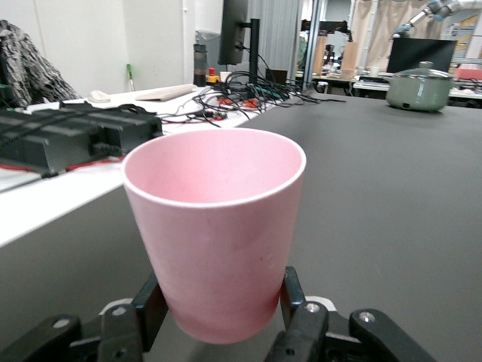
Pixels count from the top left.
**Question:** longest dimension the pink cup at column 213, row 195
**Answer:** 98mm.

